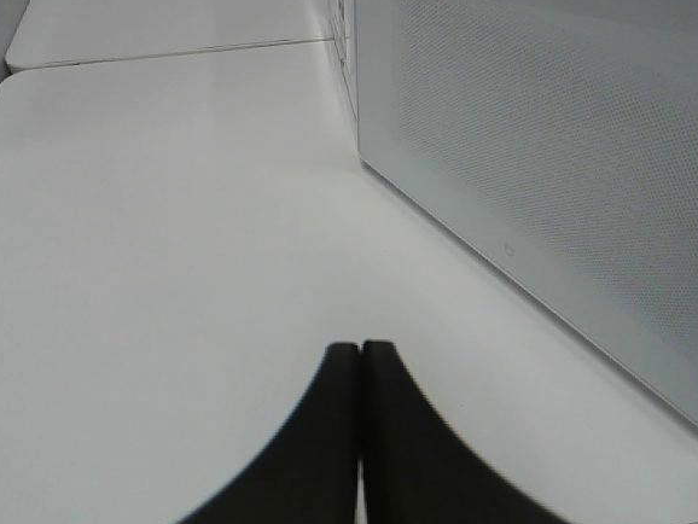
i need the depth for the point at (412, 443)
Round it. Answer: 0.08 m.
Going by depth from the camera, is the point at (44, 496) the nearer one relative to the white table @ (156, 231)? Answer: Yes.
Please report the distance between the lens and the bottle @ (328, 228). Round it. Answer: This image doesn't seem to have a bottle in it.
